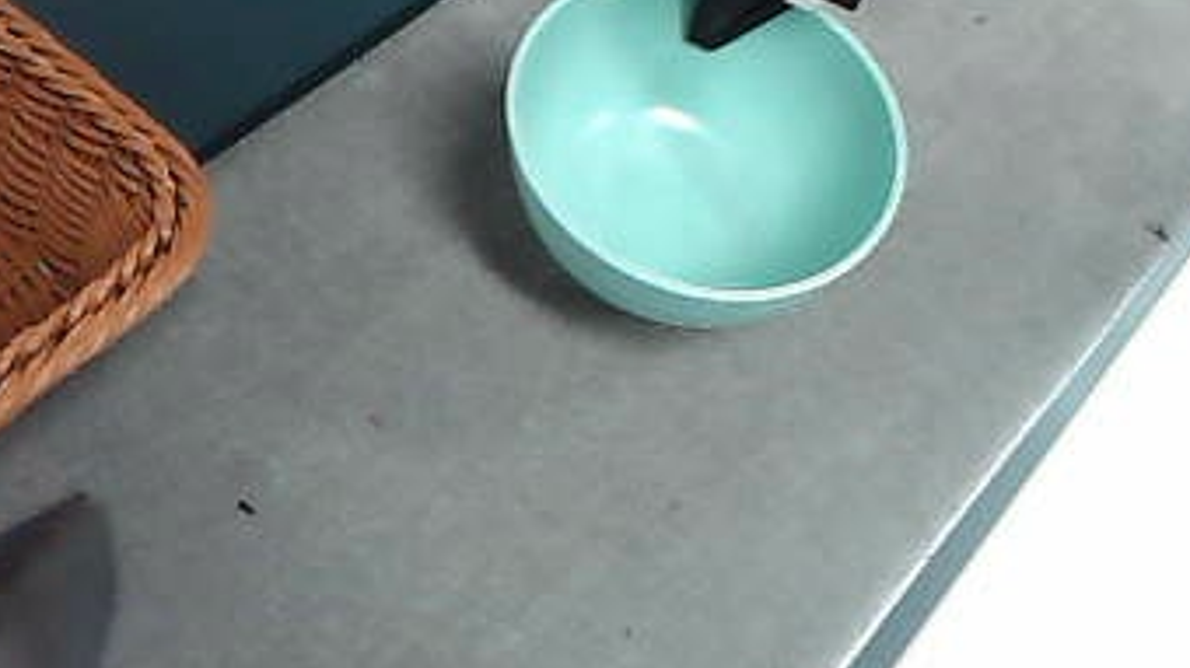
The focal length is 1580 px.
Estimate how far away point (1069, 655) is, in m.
0.458
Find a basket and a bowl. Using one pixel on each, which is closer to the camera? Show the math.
Basket: at (33, 215), depth: about 46.5 cm
Bowl: at (701, 183), depth: about 52.1 cm
Depths: 46.5 < 52.1
Closer: basket
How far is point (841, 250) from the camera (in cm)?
48.1
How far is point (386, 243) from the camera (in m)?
0.501
